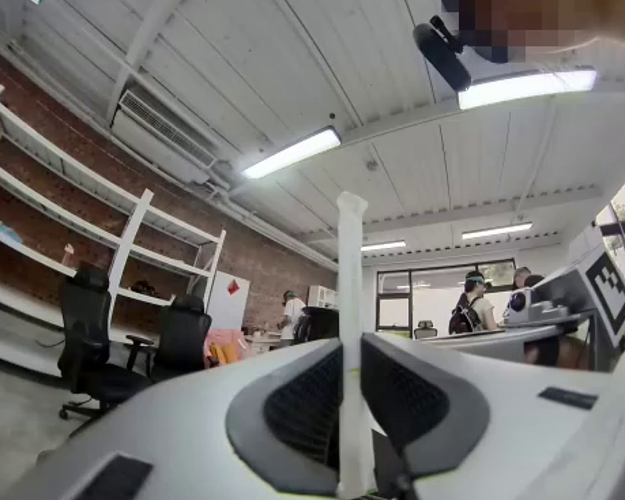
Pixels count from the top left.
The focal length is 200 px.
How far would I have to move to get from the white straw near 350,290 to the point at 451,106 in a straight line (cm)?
approx. 170.5 centimetres

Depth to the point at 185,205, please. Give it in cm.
approx. 236.7 centimetres

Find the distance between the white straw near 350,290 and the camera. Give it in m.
approx. 0.108 metres

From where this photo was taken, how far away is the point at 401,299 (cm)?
approx. 380.3 centimetres

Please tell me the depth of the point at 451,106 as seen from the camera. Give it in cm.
approx. 106.1 centimetres

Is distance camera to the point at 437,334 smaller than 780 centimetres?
yes

